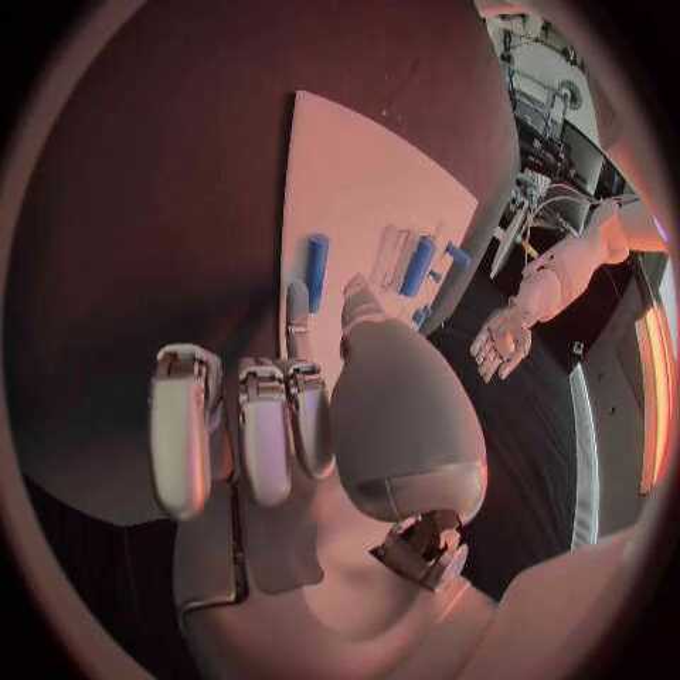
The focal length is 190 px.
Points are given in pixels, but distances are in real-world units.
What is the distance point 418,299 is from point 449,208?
0.140m

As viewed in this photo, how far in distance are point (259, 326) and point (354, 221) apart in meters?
0.104

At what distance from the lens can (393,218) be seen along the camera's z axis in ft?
0.560

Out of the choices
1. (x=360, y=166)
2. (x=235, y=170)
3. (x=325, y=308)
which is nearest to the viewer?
(x=235, y=170)

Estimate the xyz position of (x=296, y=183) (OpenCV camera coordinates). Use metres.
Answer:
(-0.023, -0.076, 0.100)

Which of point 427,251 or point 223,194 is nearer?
point 223,194

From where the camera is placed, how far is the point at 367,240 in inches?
6.53

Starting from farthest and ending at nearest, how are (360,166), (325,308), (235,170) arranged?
(325,308) → (360,166) → (235,170)

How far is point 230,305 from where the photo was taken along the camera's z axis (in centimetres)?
11.7

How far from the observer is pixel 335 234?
140mm

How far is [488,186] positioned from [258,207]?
461 millimetres

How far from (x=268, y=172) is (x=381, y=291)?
17.4 cm

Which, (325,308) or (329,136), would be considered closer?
(329,136)

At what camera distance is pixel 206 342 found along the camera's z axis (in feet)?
0.386

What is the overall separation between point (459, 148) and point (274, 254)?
0.256 metres

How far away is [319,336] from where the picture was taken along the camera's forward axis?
0.202 m

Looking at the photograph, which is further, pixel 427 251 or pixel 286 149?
pixel 427 251

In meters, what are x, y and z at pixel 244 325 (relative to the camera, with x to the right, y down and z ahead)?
(-0.069, -0.008, 0.134)

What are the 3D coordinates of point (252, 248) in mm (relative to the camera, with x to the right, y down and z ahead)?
(-52, -45, 108)

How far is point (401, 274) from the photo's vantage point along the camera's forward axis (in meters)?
0.214

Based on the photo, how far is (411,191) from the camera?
6.45 inches

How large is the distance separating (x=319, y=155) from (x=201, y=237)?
0.262 feet

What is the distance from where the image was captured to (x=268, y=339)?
0.161m
